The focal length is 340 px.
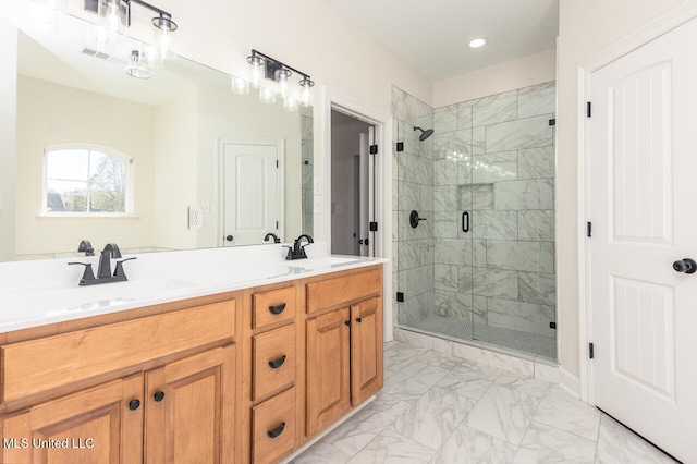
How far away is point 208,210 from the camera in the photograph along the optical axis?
1.80m

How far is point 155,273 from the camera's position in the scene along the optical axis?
155cm

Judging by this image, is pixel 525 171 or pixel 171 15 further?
pixel 525 171

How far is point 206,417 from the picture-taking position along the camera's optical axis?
1.18 m

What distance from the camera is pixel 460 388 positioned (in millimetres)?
2318

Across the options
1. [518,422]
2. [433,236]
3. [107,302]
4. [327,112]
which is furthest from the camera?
[433,236]

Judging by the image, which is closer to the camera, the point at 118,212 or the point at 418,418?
the point at 118,212

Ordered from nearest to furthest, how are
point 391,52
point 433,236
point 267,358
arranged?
1. point 267,358
2. point 391,52
3. point 433,236

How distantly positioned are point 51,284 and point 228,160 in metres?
0.97

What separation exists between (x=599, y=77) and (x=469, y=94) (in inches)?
68.5

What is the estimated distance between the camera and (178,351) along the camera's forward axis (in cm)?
111

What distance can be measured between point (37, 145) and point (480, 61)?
356 cm

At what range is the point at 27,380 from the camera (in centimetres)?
83

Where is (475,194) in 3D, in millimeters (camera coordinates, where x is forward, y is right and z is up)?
(3645, 1343, 398)

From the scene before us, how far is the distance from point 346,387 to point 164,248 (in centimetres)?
114

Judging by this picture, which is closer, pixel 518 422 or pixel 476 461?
pixel 476 461

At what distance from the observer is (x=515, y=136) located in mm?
3342

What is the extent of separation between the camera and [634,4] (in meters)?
1.79

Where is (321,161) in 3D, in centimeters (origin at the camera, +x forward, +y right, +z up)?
(246, -19, 50)

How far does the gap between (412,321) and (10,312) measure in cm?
301

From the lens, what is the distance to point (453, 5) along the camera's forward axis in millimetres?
2543

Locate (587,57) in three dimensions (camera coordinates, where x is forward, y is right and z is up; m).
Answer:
(2.10, 1.46, 1.07)

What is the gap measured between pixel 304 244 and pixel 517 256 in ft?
7.34
